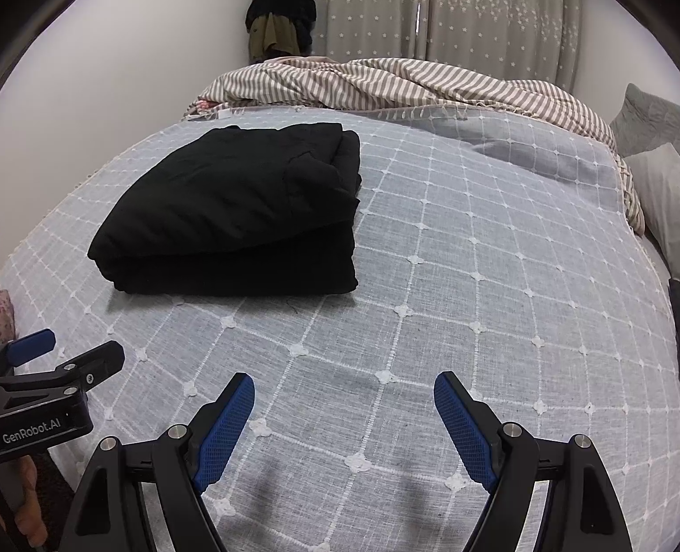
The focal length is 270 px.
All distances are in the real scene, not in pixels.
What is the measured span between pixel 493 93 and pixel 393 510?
0.872 metres

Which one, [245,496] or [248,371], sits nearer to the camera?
[245,496]

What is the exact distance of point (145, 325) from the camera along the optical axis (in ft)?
0.771

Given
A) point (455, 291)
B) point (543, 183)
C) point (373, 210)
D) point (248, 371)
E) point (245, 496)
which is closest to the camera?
point (245, 496)

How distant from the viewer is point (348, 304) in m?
0.256

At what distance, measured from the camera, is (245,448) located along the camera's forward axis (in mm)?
162

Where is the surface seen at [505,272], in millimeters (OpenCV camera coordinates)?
(203, -8, 291)

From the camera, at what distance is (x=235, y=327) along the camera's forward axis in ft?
0.778

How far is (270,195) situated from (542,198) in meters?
0.568

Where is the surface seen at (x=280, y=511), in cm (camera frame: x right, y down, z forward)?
(-4.2, 15.8, 13.0)

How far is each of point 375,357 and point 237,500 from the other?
0.160 meters

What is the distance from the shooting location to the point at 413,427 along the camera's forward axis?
6.87 inches

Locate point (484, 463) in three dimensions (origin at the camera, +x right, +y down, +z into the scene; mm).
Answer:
(46, 58, 62)

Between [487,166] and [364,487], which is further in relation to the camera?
[487,166]

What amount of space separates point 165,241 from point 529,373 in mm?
365

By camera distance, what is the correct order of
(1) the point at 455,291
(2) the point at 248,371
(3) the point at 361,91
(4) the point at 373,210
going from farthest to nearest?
(3) the point at 361,91 → (4) the point at 373,210 → (1) the point at 455,291 → (2) the point at 248,371

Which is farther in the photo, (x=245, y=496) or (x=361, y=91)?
(x=361, y=91)

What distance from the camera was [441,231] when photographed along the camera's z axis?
34.2 cm

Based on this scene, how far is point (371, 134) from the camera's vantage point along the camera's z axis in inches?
23.37

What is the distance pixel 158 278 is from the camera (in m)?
0.250

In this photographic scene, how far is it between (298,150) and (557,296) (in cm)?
35.1

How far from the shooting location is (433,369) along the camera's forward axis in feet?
0.682

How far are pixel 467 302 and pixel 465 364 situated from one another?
0.073m
